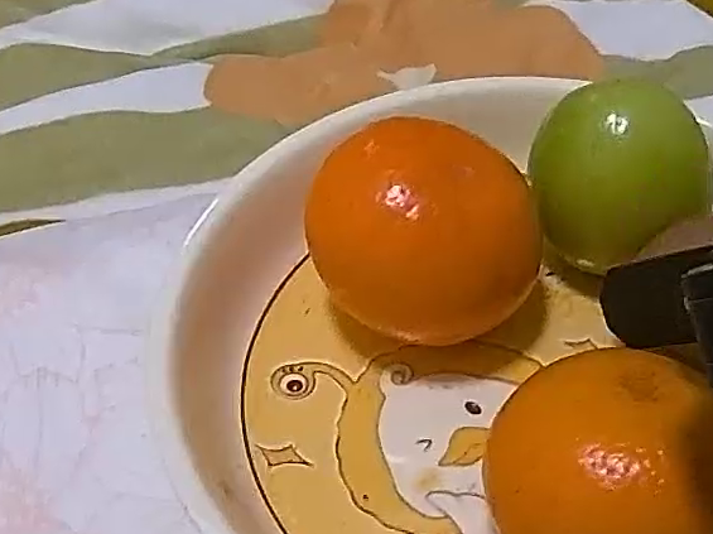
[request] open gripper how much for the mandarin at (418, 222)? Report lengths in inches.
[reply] 2 inches.
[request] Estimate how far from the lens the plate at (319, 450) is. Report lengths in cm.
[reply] 24 centimetres.
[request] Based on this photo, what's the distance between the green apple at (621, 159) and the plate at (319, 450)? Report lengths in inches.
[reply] 4 inches.
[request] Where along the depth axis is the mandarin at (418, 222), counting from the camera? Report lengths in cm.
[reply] 23 centimetres.
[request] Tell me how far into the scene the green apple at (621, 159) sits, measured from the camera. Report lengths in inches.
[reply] 9 inches.
